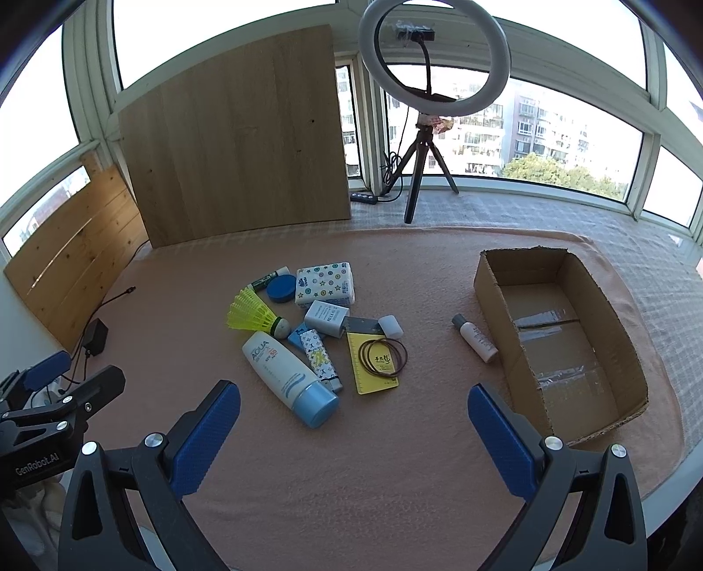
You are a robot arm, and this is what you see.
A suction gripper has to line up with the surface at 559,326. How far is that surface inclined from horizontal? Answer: 2°
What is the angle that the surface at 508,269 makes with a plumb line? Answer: 9°
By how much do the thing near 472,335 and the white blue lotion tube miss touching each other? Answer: 0.16 m
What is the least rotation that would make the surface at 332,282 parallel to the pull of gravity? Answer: 74°
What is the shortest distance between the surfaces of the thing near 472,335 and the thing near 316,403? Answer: 0.16 m
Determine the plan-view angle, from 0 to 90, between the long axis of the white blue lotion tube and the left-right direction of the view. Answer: 43°
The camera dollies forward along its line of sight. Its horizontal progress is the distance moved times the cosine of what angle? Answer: 44°
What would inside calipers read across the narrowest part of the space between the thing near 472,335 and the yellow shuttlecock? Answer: 0.20 m
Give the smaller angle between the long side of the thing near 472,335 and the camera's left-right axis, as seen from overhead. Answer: 64°
